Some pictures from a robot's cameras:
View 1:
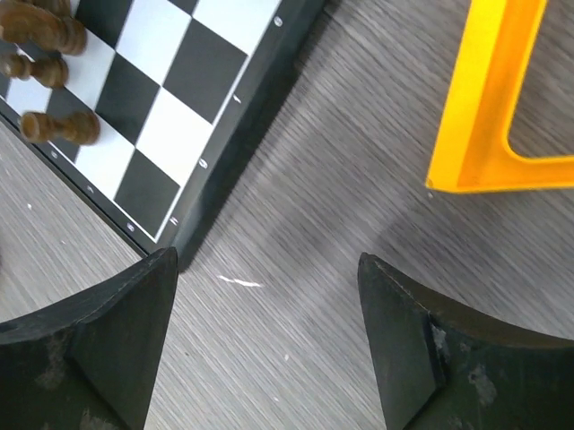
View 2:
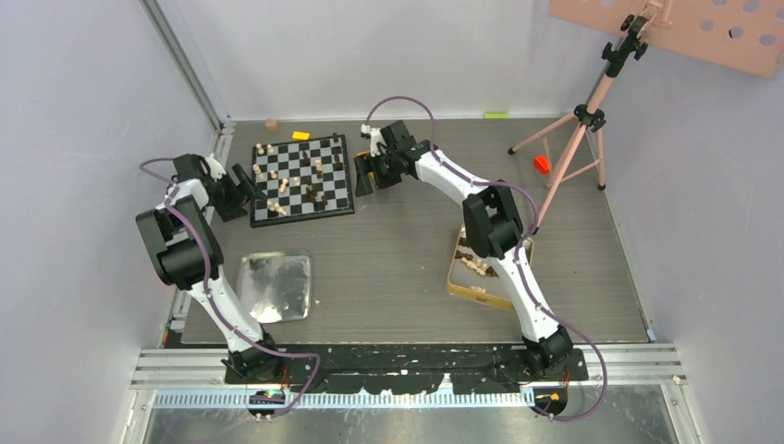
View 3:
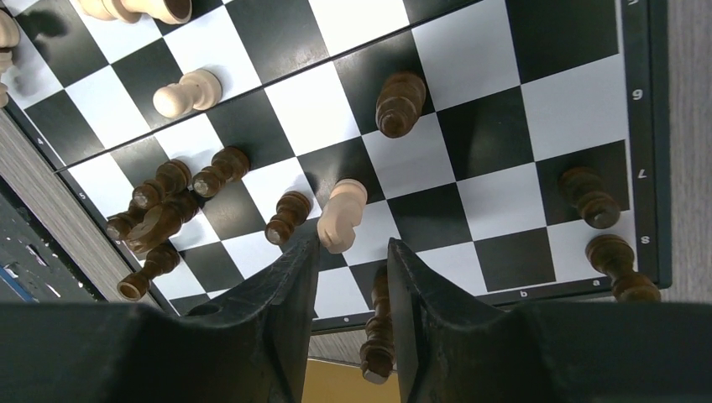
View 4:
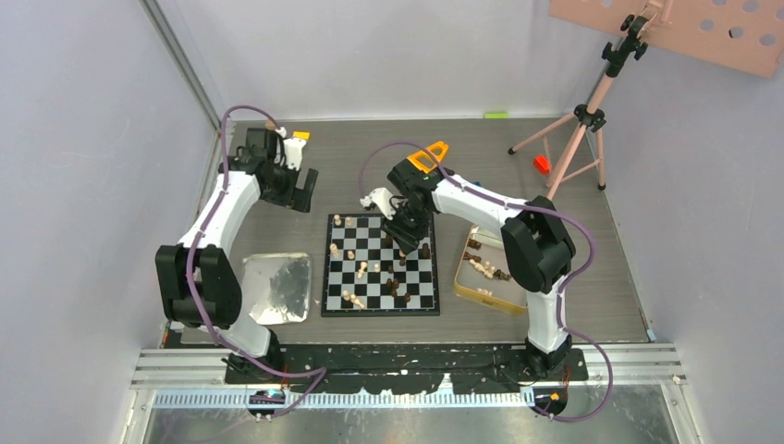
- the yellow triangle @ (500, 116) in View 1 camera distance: 120 mm
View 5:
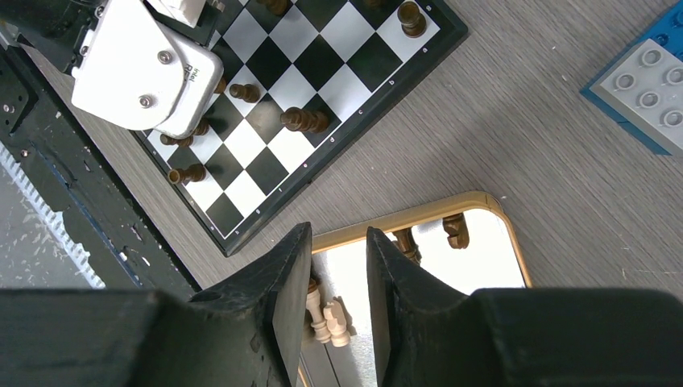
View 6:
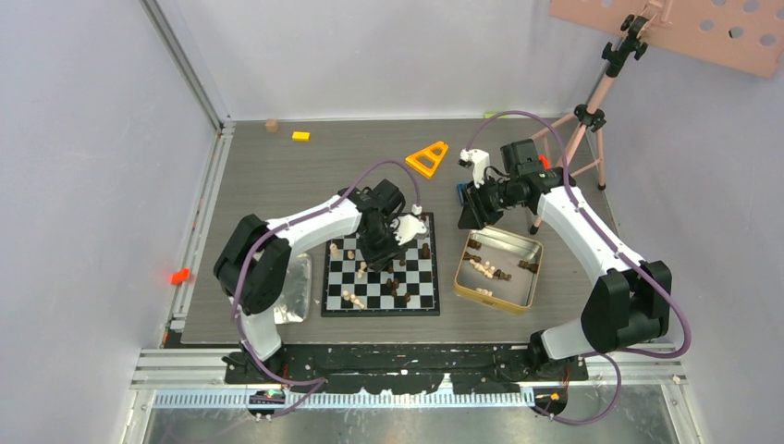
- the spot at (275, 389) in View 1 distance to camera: 189 mm
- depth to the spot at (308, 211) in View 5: 316 mm
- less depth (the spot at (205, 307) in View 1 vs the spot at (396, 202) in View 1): The spot at (396, 202) in View 1
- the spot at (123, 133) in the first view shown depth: 179 mm
